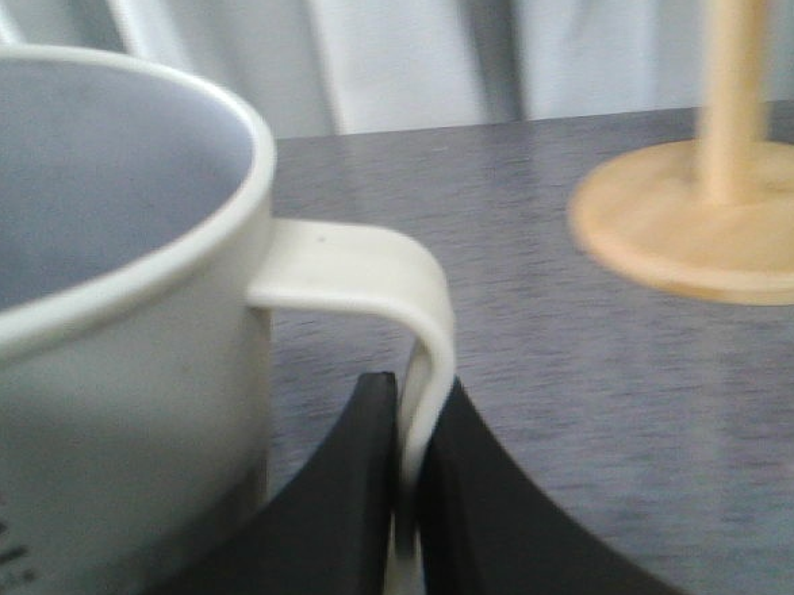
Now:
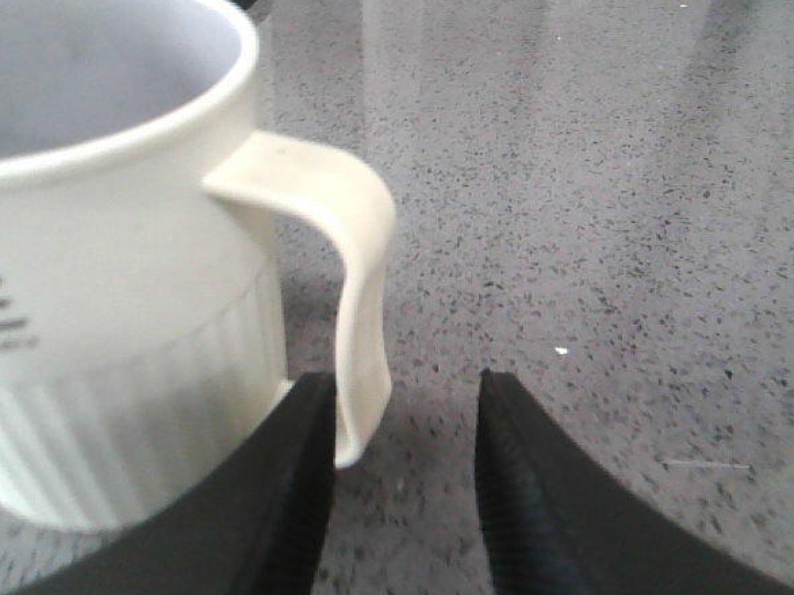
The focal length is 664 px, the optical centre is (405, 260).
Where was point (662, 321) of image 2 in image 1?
hidden
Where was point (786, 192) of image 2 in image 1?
hidden
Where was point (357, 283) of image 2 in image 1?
moved
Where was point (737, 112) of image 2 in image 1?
hidden
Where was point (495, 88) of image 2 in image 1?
hidden
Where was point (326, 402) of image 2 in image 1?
on the gripper
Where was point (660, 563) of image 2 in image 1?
on the gripper
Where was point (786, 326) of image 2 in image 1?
hidden
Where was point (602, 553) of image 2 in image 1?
on the gripper
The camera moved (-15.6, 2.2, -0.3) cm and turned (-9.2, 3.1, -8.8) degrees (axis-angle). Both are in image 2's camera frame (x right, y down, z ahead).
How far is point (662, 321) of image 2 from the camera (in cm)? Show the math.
In image 1: hidden, so can't triangulate
Estimated depth ≈ 20.5 cm
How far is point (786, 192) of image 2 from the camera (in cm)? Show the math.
In image 1: hidden, so can't triangulate
Estimated depth ≈ 26.0 cm
